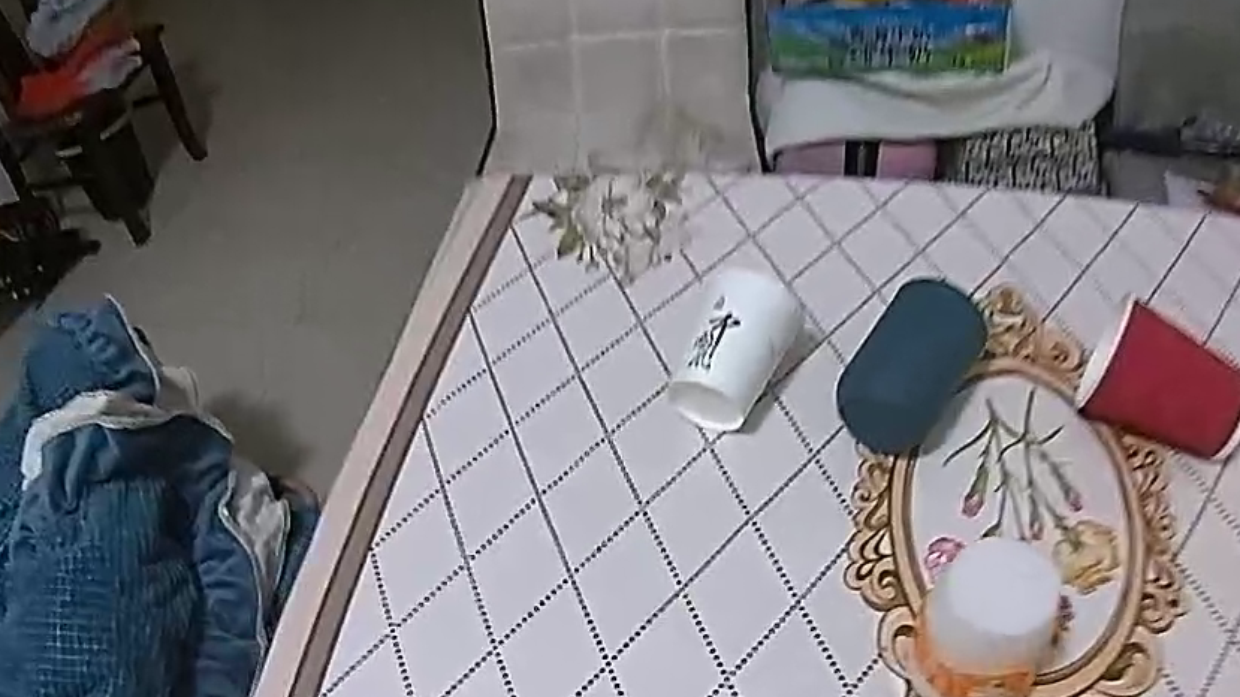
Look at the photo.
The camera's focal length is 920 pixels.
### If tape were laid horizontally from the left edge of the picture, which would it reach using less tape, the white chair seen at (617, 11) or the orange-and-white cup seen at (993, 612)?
the white chair

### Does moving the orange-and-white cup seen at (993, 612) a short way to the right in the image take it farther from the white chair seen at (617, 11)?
yes

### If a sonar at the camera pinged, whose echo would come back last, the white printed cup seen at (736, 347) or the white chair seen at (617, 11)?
the white chair

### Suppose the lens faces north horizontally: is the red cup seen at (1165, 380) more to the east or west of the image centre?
east

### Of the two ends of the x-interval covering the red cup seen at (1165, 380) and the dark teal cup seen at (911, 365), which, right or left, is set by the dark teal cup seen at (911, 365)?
left

